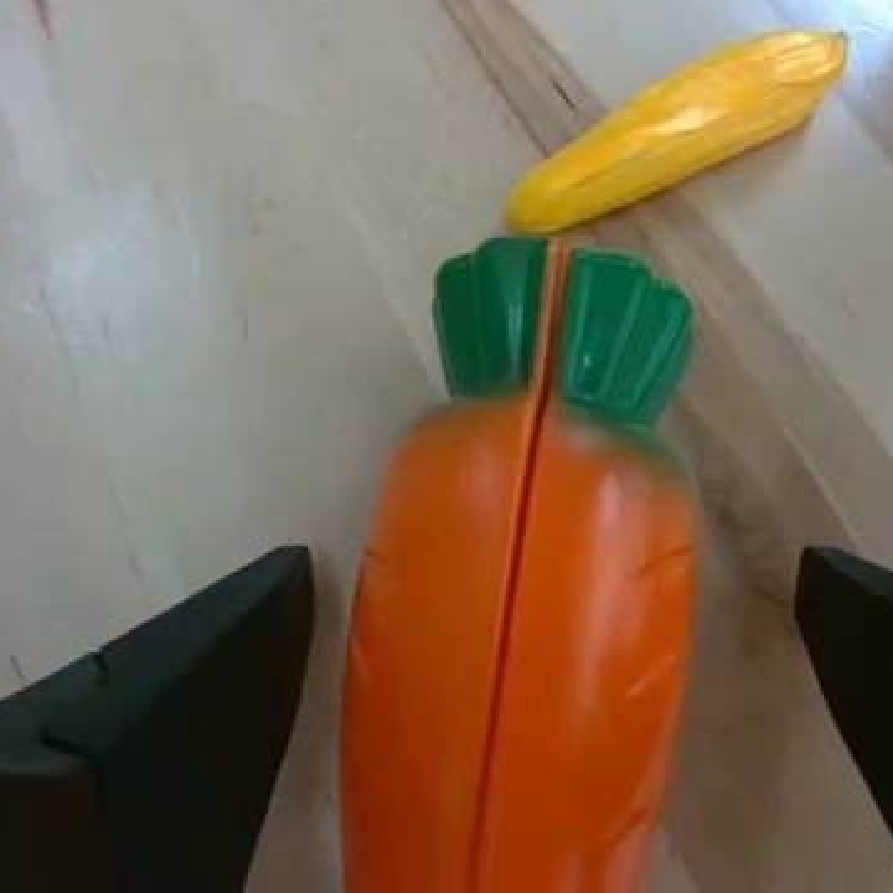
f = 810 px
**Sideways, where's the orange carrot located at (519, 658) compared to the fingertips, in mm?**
Left: 9 mm.

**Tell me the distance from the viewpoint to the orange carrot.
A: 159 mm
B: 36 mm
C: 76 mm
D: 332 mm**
C: 76 mm

